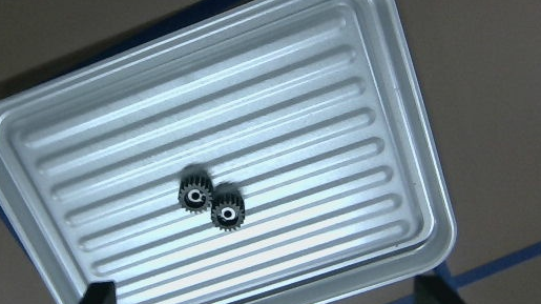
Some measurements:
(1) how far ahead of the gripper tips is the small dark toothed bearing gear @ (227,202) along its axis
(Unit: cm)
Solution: 14 centimeters
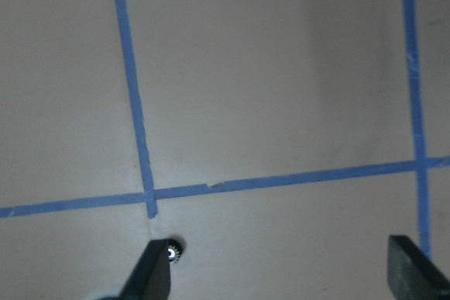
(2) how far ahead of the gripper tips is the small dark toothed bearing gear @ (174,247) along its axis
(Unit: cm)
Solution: 21 centimeters
